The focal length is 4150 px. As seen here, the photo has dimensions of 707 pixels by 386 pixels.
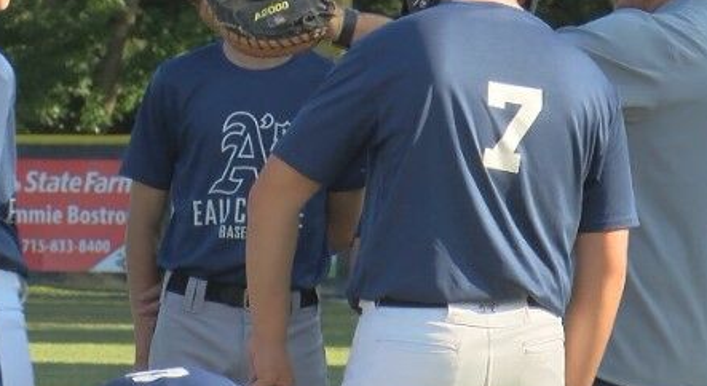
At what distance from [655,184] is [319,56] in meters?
2.83

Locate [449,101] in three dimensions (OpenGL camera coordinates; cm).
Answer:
(19, 18, -829)

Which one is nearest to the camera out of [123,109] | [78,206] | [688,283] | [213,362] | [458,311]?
[458,311]

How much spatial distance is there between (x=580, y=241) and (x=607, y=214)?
0.11m

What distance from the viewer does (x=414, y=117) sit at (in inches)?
327

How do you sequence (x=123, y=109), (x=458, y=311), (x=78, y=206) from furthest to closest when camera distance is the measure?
(x=123, y=109)
(x=78, y=206)
(x=458, y=311)

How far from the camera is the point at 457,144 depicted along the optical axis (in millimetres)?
8334

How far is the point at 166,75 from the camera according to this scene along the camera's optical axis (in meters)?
12.2

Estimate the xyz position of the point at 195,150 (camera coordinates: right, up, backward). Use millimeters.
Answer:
(-457, 122, -12004)

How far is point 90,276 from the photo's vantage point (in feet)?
157

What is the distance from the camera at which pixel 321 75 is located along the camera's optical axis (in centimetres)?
1226

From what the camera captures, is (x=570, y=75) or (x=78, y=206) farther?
(x=78, y=206)

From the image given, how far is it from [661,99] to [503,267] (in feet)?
4.57

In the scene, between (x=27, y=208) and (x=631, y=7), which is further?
(x=27, y=208)

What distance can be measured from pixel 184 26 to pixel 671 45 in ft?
209

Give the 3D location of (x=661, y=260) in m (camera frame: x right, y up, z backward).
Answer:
(0.73, -0.16, -9.83)

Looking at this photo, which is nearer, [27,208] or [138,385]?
[138,385]

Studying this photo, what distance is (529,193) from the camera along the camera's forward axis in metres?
8.51

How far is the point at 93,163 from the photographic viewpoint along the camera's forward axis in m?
48.4

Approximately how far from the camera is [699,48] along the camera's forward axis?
9758mm

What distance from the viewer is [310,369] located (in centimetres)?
1220

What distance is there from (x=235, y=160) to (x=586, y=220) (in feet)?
10.1

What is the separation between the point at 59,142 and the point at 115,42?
22.1 m
